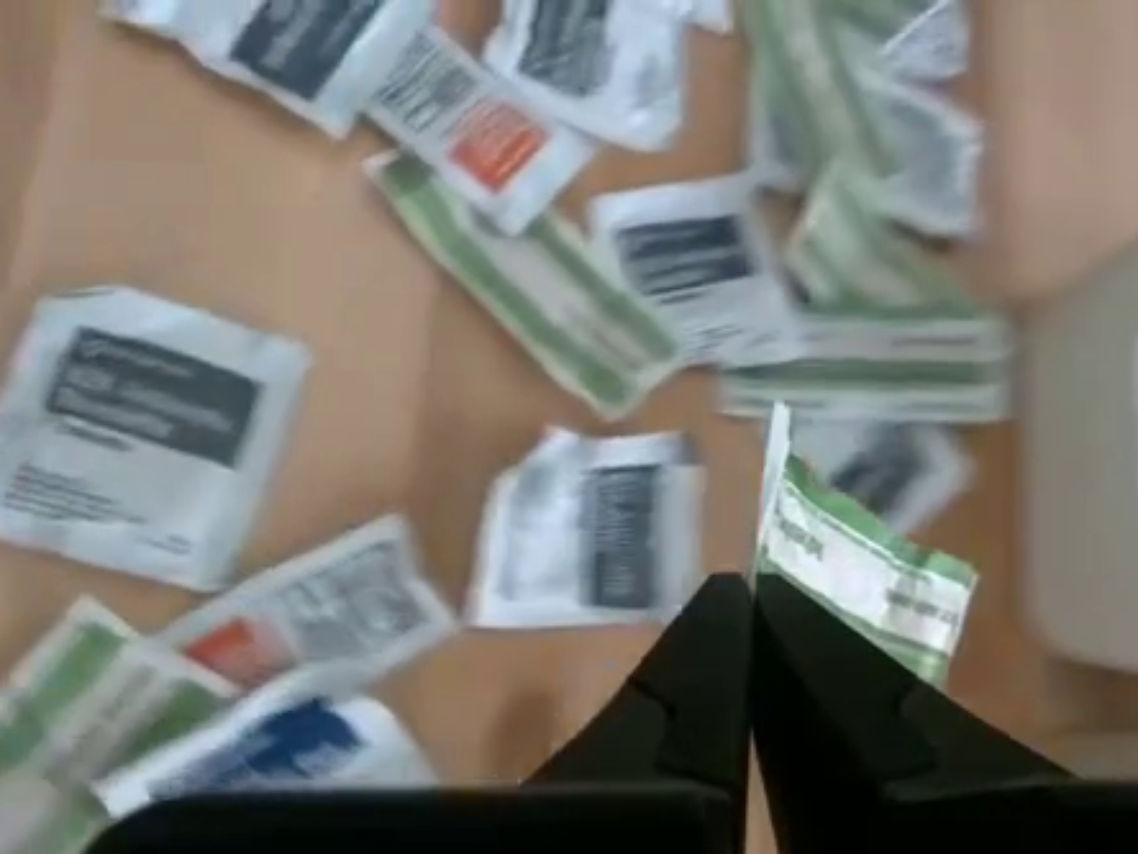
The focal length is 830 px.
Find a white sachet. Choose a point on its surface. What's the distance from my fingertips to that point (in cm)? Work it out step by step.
Where the fingertips would meet: at (757, 602), depth ≈ 10.9 cm
White sachet: at (124, 452), depth ≈ 16.6 cm
Ahead = object depth − fingertip depth = 16.6 − 10.9 = 5.7 cm
Right of the fingertips ≈ -12.2 cm
Down from the fingertips ≈ -2.0 cm
Distance = √(ahead² + right² + down²) = √(5.7² + (-12.2)² + (-2.0)²) = 13.6 cm
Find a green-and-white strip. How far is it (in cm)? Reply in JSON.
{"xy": [585, 324], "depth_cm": 21.0}
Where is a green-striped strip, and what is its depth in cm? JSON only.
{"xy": [8, 745], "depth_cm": 15.2}
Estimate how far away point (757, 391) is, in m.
0.226
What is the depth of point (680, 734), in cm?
6.4
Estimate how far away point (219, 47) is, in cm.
18.6
